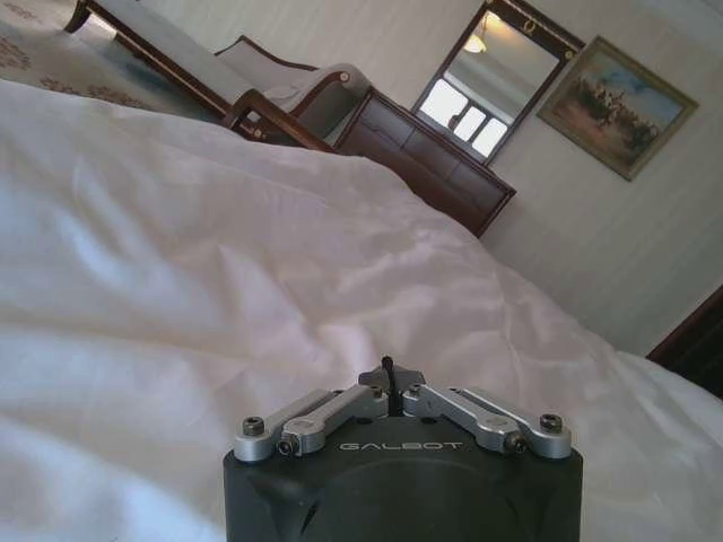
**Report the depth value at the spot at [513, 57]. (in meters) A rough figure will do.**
3.0 metres

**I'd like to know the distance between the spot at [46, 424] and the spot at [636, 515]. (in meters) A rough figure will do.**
0.5 metres

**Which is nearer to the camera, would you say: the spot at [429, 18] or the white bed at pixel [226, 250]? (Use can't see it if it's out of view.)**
the white bed at pixel [226, 250]

